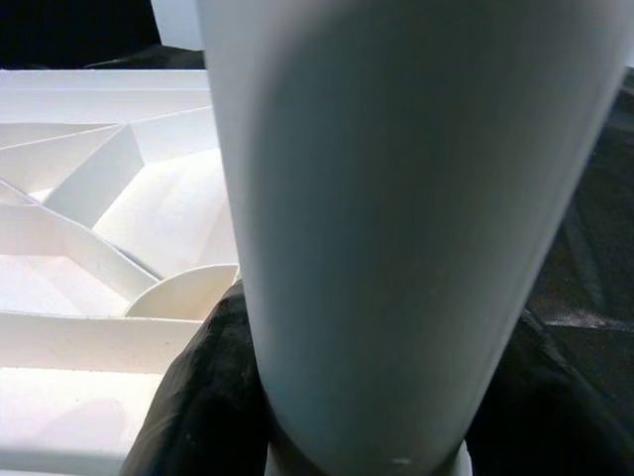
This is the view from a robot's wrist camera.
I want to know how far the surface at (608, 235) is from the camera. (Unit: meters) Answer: 0.230 m
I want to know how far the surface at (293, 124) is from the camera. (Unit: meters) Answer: 0.045 m
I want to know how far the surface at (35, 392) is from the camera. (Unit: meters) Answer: 0.133 m
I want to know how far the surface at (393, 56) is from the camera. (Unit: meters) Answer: 0.039 m
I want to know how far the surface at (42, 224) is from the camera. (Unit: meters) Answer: 0.197 m
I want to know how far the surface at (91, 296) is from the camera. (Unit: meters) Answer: 0.176 m
